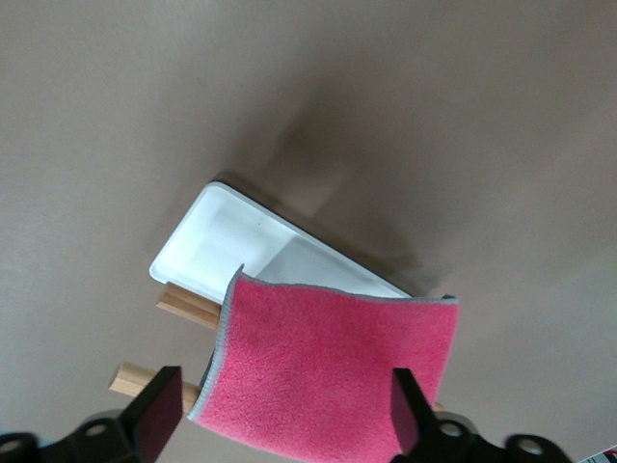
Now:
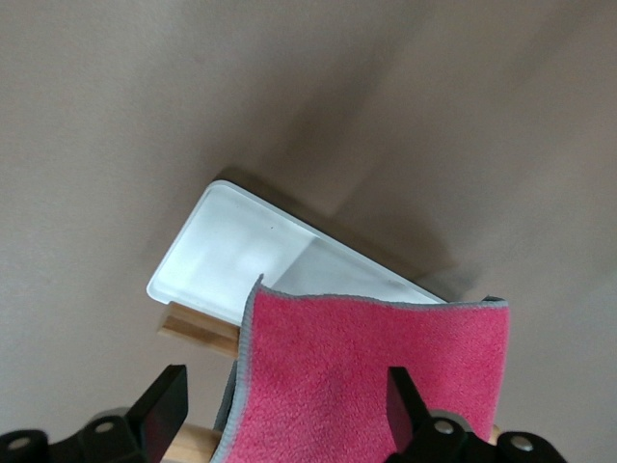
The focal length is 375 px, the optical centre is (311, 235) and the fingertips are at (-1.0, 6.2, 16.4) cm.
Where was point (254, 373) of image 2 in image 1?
[230, 342]
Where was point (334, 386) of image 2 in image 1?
[295, 357]
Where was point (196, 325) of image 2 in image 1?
[186, 301]
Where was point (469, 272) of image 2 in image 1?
[432, 272]
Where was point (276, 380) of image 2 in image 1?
[247, 348]
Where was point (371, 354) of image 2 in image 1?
[330, 335]
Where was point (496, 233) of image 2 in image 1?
[457, 240]
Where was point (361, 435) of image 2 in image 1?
[316, 399]
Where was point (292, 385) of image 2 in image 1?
[260, 353]
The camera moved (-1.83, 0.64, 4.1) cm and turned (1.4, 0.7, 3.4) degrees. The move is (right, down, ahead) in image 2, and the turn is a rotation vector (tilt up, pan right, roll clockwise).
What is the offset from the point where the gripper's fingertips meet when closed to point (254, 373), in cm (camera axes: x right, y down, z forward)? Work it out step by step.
Same point in image 1: (230, 342)
Lens distortion: small
With the camera's turn undone = (230, 342) rotated by (-1.4, -0.7, -3.4) degrees = (231, 357)
Shift in x = 231 - 254 = -23 px
Pixels from centre = 231 - 311 = -80 px
Depth = (focal length * move right - pixels from centre * move ahead) / shift = (375 * (-1.83) - (-80) * 4.1) / (-23) = (-686.25 - (-328)) / (-23) = -358.25 / (-23) = 15.6 cm
Right of the camera = (x - centre x) * depth / focal length = (254 - 311) * 15.6 / 375 = -2.4 cm
Down from the camera = (y - centre y) * depth / focal length = (373 - 235) * 15.6 / 375 = 5.7 cm
Offset = (right, down, depth) - fingertips = (-2.4, 5.7, 15.6) - (-1.0, 6.2, 16.4) = (-1.4, -0.5, -0.8) cm
If I closed now, would that point be between the fingertips? yes
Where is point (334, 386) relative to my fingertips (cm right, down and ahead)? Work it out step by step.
Same point in image 1: (295, 357)
Lens distortion: small
With the camera's turn undone = (295, 357) rotated by (-1.4, -0.7, -3.4) degrees = (298, 368)
Shift in x = 298 - 334 = -36 px
Pixels from centre = 298 - 311 = -13 px
Depth = (focal length * move right - pixels from centre * move ahead) / shift = (375 * (-1.83) - (-13) * 4.1) / (-36) = (-686.25 - (-53.3)) / (-36) = -632.95 / (-36) = 17.6 cm
Right of the camera = (x - centre x) * depth / focal length = (334 - 311) * 17.6 / 375 = 1.1 cm
Down from the camera = (y - centre y) * depth / focal length = (386 - 235) * 17.6 / 375 = 7.1 cm
Offset = (right, down, depth) - fingertips = (1.1, 7.1, 17.6) - (-1.0, 6.2, 16.4) = (2.1, 0.9, 1.2) cm
If I closed now, would that point be between the fingertips? maybe
